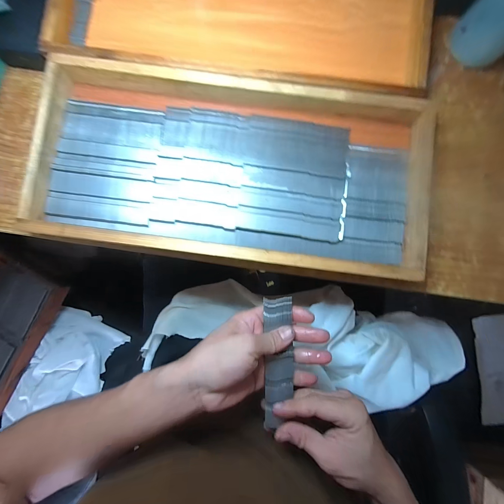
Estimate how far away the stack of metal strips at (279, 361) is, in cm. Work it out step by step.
Endpoints: (278, 298), (279, 425)
Actual size ≈ 14.5 cm
Size in pixels = √((279 − 278)² + (425 − 298)²) = 127 px
Focal length ≈ 260 px
Depth = focal length × actual size / size in pixels = 260 × 14.5 / 127 = 29.7 cm
